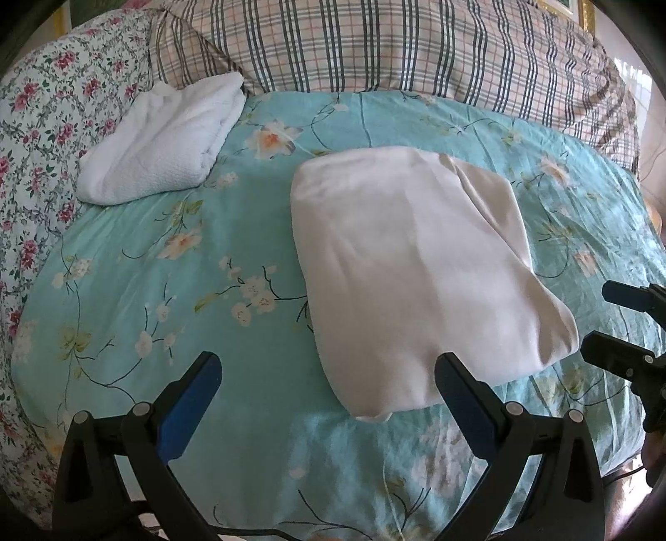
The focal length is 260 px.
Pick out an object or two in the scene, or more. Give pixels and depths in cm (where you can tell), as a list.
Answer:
- teal floral bedspread [175, 258]: 27.5 cm
- pale pink-white garment [421, 271]: 18.7 cm
- plaid pillow [416, 46]
- floral pillow [46, 125]

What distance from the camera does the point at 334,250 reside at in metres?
0.21

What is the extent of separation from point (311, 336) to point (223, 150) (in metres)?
0.39

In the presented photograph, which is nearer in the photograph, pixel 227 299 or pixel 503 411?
pixel 503 411

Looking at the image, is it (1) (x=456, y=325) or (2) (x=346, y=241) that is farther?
(2) (x=346, y=241)

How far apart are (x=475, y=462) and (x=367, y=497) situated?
9.2cm

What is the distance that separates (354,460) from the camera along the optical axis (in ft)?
0.51

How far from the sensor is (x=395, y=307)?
16.7 cm

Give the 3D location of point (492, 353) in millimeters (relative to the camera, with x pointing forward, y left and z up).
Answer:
(155, -121, -54)

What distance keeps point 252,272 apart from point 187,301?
7.7cm

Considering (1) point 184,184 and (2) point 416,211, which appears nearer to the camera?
(2) point 416,211

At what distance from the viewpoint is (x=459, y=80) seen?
373 mm

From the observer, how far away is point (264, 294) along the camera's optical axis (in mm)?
245

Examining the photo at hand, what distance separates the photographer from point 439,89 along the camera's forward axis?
0.41 meters

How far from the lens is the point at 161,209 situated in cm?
33.0

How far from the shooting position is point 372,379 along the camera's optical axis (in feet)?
0.47

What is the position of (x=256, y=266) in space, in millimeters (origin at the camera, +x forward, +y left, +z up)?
(265, 75, 14)

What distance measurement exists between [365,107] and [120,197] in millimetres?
498
